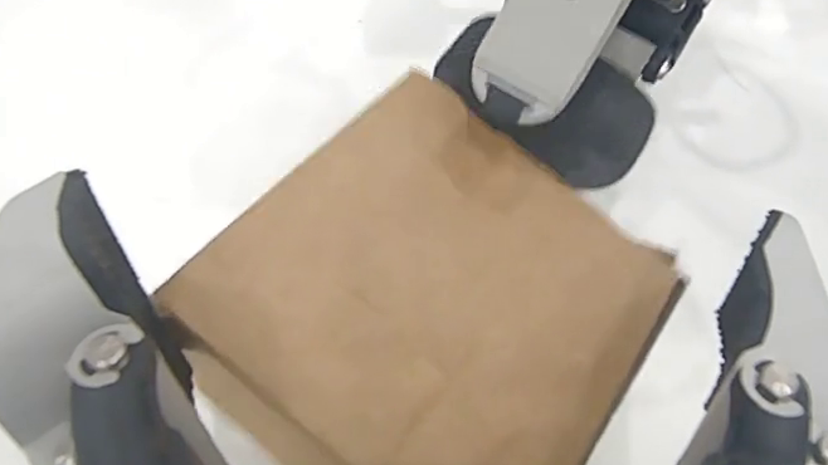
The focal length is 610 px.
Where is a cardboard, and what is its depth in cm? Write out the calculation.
Location: (424, 322)
Endpoints: (277, 185), (587, 457)
Size in the image = √((587 − 277)² + (457 − 185)²) = 412 px
Real size ≈ 8.0 cm
Distance from the camera = focal length × real size / size in the image = 610 × 8.0 / 412 = 11.8 cm
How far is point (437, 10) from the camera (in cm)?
29.7
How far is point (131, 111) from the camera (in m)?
0.23
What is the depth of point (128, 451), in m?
0.07
